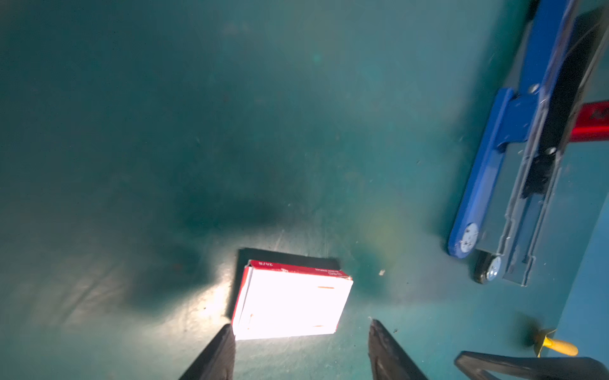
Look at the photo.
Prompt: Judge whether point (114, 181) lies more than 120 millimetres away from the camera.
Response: No.

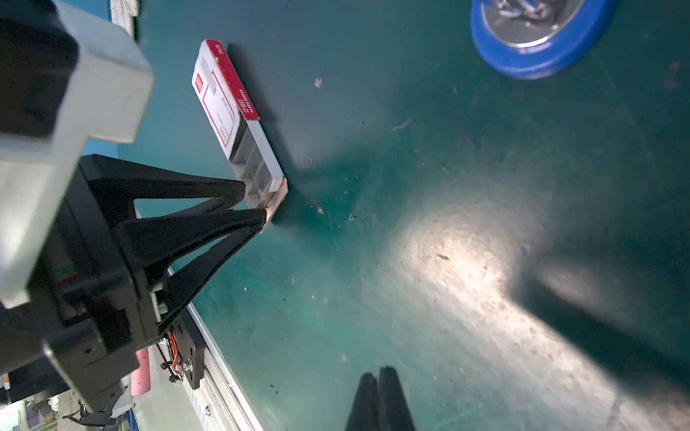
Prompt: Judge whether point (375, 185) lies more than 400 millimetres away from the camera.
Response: No.

